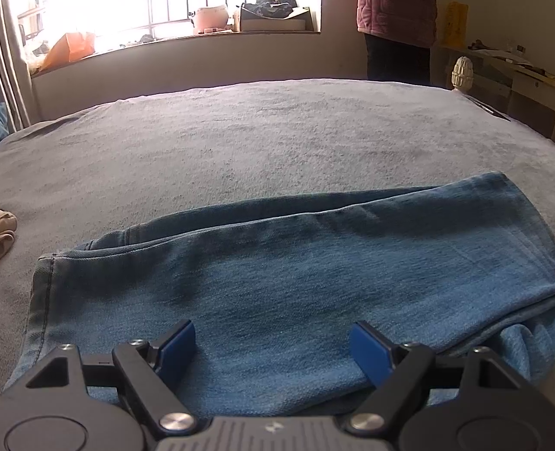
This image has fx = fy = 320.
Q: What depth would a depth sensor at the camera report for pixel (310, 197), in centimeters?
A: 25
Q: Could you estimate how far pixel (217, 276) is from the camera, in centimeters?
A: 18
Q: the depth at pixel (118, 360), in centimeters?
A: 8
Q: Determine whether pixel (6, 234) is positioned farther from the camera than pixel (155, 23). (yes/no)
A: no
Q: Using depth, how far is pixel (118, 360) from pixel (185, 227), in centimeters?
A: 14
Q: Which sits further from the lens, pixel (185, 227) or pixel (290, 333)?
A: pixel (185, 227)
